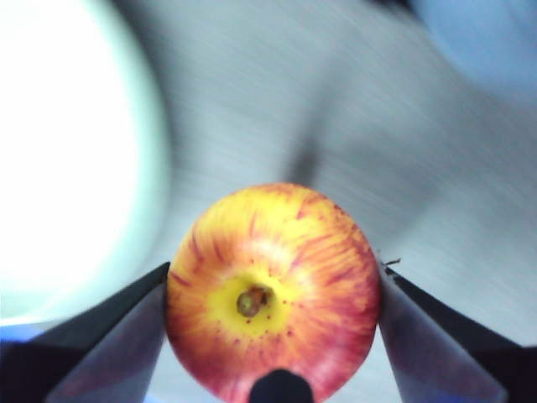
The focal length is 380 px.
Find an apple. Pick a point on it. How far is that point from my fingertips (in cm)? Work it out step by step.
Where the fingertips would meet: at (274, 273), depth ≈ 13.4 cm
Apple: at (274, 289), depth ≈ 10.8 cm
Ahead = object depth − fingertip depth = 10.8 − 13.4 = -2.6 cm
Right of the fingertips ≈ 0.0 cm
Down from the fingertips ≈ 0.0 cm
Straight-line distance = √(ahead² + right² + down²) = √((-2.6)² + 0.0² + 0.0²) = 2.6 cm
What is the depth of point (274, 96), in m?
0.192
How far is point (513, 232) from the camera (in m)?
0.189
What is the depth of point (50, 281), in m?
0.207
